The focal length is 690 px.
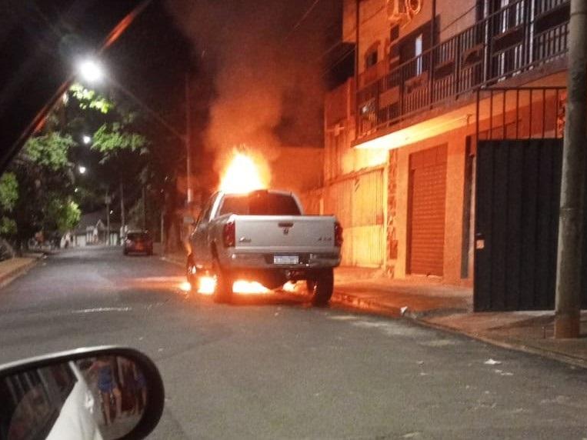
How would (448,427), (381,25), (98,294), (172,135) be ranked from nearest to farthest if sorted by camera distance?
(448,427) → (98,294) → (381,25) → (172,135)

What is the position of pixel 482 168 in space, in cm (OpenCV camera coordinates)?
(271, -74, 985)

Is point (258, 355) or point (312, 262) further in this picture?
point (312, 262)

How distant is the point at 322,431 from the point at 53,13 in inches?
155

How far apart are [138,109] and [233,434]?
88.3ft

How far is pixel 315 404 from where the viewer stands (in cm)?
551

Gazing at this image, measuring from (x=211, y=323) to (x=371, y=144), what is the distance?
30.2 feet

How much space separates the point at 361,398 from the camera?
568 cm

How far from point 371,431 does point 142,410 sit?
2829 mm

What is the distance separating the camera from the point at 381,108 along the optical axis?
1807 cm

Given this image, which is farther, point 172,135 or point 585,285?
point 172,135

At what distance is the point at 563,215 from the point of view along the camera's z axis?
813 centimetres

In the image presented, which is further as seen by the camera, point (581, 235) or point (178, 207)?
point (178, 207)

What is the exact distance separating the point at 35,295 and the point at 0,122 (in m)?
14.7

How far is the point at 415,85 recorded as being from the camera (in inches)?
645

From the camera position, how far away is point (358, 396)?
576 centimetres

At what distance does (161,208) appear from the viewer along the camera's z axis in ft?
160

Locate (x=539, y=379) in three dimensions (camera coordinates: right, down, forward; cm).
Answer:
(228, 148, 635)

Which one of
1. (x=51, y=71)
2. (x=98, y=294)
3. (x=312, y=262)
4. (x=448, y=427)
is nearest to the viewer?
(x=51, y=71)

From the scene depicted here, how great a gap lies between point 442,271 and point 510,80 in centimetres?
576

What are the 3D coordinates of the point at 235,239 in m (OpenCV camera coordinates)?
(-1.01, 0.34, 12.08)

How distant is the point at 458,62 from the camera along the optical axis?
43.8 ft

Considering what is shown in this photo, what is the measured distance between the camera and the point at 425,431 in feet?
15.7
